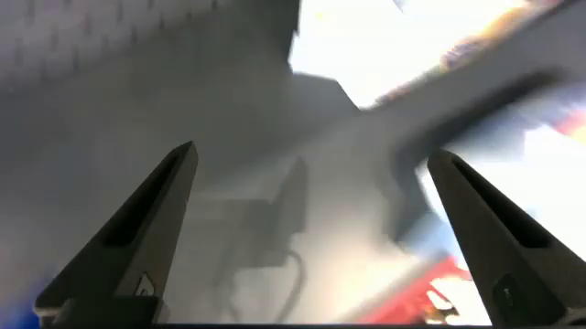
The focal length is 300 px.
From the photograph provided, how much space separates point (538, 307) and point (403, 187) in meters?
0.18

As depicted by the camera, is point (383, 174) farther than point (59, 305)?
Yes

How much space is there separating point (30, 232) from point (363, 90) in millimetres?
266

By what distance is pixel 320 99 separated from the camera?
0.26 m

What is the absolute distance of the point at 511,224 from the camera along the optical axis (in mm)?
85

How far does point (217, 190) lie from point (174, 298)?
8.0 centimetres

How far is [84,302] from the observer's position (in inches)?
2.52

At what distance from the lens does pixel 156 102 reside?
243 mm

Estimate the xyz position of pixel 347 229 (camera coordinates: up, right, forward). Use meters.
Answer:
(-0.046, 0.045, 0.234)

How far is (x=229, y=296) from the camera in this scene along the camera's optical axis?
21.2 centimetres

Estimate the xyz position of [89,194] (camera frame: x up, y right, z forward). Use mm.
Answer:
(-18, -145, 221)

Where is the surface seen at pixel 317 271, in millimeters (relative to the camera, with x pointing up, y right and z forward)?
(-75, 21, 223)

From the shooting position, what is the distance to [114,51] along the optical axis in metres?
0.25

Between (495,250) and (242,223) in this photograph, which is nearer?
(495,250)

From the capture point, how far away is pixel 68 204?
0.22m

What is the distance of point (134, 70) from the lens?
0.815 ft

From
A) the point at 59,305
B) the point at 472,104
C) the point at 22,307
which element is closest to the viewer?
the point at 59,305

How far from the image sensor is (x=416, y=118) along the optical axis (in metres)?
0.27

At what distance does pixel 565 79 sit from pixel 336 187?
10.55 inches

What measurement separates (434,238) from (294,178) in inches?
4.82

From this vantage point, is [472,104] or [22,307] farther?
[472,104]

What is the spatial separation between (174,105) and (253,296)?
159mm

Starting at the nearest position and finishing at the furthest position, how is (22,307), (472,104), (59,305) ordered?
(59,305)
(22,307)
(472,104)
